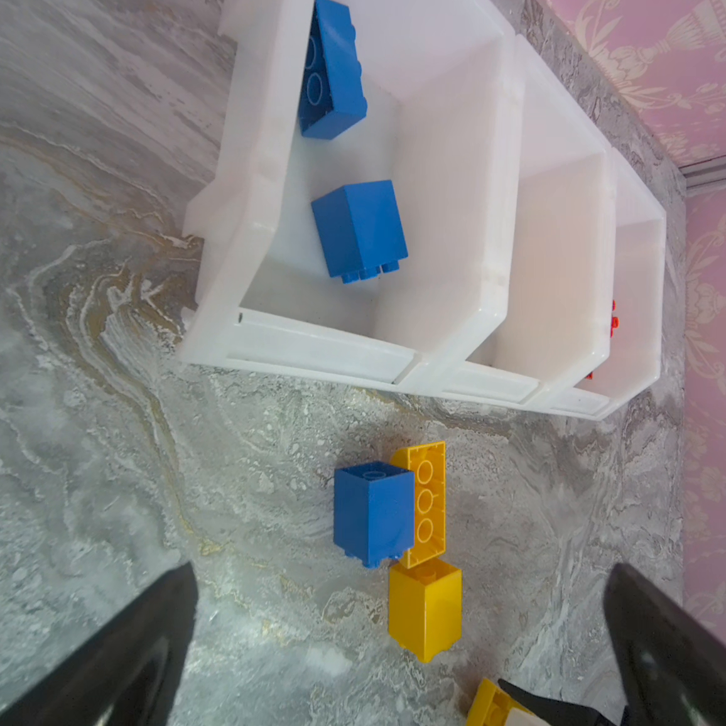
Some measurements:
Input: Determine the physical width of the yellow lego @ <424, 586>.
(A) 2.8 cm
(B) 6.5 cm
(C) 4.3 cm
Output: (C)
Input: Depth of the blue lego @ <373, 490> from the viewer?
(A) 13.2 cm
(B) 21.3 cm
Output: (B)
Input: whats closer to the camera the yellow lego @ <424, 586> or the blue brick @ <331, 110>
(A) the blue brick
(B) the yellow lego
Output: (A)
